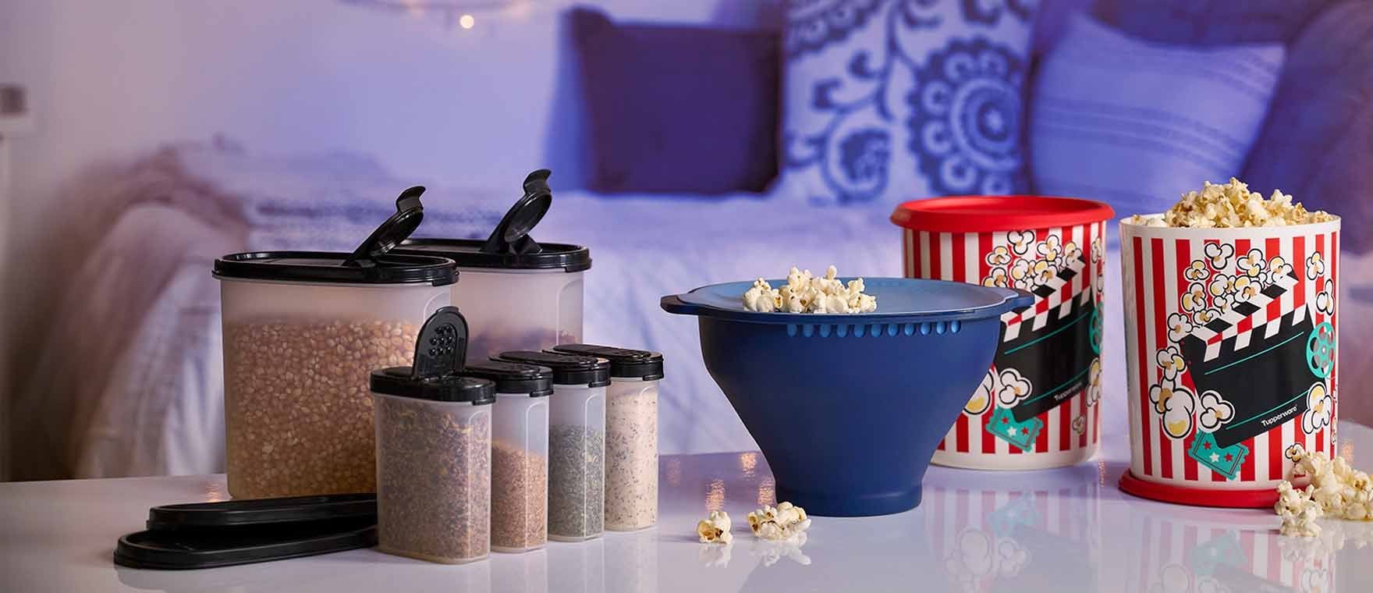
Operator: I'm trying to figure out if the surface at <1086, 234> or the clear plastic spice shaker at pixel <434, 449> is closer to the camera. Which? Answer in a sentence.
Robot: Of the two, the surface at <1086, 234> and the clear plastic spice shaker at pixel <434, 449>, the one nearest the camera is the clear plastic spice shaker at pixel <434, 449>.
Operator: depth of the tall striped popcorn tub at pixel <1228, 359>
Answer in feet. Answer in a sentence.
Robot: The z-distance from the camera to the tall striped popcorn tub at pixel <1228, 359> is 5.2 feet.
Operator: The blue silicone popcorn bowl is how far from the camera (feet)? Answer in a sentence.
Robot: Relative to the camera, the blue silicone popcorn bowl sits at a depth of 5.1 feet.
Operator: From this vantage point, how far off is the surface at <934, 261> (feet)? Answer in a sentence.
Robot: The photo places the surface at <934, 261> at a depth of 5.7 feet.
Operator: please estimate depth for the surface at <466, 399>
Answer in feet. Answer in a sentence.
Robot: The photo places the surface at <466, 399> at a depth of 4.6 feet.
